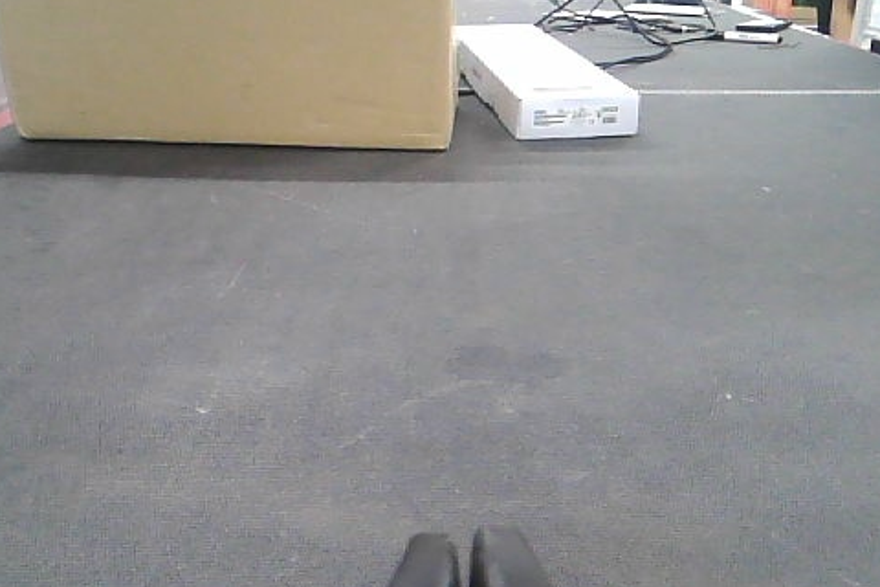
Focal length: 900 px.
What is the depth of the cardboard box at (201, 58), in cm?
89.8
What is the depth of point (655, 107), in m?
1.176
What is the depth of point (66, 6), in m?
0.889
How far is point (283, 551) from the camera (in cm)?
37.2
